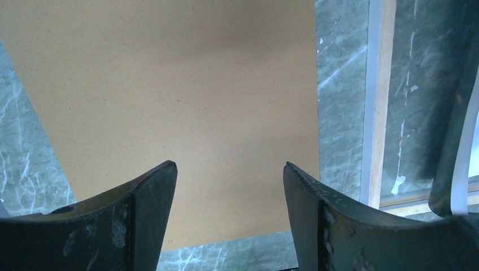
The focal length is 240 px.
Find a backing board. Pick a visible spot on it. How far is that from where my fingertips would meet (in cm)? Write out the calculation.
Where the fingertips would meet: pixel (228, 165), depth ≈ 14.9 cm
Backing board: pixel (169, 84), depth ≈ 26.1 cm
Forward = object depth − fingertip depth = 26.1 − 14.9 = 11.2 cm
Right of the fingertips ≈ -6.8 cm
Down from the fingertips ≈ -7.3 cm
Distance = √(forward² + right² + down²) = √(11.2² + (-6.8)² + (-7.3)²) = 15.0 cm
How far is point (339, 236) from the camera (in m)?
0.067
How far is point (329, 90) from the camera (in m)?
0.277
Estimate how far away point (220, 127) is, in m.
0.283
